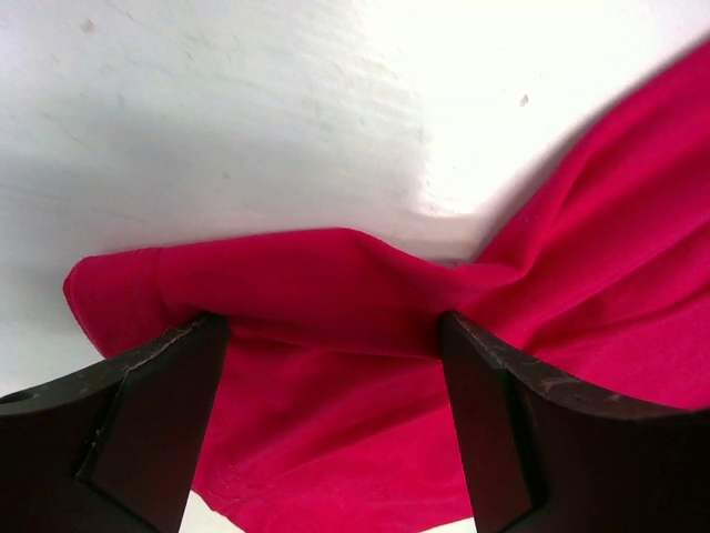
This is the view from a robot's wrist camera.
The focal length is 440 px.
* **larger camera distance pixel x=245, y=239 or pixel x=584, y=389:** Pixel x=245, y=239
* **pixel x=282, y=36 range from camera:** 10.8 centimetres
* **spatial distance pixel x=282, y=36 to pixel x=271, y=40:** 0.3 centimetres
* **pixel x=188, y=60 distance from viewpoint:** 10.8 centimetres
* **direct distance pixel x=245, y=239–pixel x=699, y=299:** 16.3 centimetres
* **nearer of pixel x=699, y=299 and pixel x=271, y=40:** Pixel x=271, y=40
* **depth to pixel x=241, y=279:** 13.3 centimetres
